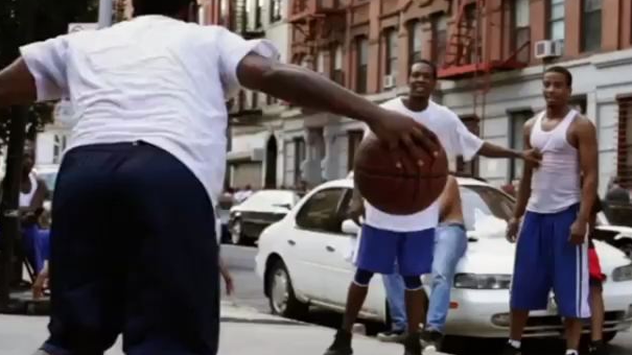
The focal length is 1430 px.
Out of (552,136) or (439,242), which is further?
(439,242)

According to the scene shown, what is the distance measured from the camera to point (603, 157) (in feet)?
109

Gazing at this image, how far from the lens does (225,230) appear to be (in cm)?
3479

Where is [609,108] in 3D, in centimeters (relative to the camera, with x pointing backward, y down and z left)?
(-3292, -157, -663)

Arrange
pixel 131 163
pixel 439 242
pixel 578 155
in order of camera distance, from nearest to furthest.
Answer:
pixel 131 163, pixel 578 155, pixel 439 242

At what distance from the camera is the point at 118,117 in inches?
164

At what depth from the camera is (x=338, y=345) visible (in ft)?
31.3

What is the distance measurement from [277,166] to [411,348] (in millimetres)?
44307

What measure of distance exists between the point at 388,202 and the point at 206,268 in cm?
83

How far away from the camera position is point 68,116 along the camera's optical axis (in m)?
15.1

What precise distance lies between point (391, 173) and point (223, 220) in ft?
99.5

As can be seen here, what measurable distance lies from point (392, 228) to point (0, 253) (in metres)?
4.42

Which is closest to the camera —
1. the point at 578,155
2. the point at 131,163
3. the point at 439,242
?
the point at 131,163

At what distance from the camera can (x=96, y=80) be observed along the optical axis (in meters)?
4.27

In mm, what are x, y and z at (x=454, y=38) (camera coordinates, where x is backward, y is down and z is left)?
(-38261, -3695, -3670)

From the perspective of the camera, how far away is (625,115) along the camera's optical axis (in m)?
32.6

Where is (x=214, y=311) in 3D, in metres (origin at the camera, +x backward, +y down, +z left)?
(-4.11, 0.39, 0.29)

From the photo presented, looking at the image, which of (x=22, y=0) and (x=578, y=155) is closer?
(x=578, y=155)

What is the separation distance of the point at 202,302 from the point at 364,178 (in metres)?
0.90

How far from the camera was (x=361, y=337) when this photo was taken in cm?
1157

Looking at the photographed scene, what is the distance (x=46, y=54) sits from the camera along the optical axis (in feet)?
14.5

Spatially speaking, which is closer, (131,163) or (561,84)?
(131,163)

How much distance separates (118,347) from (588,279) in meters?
3.20
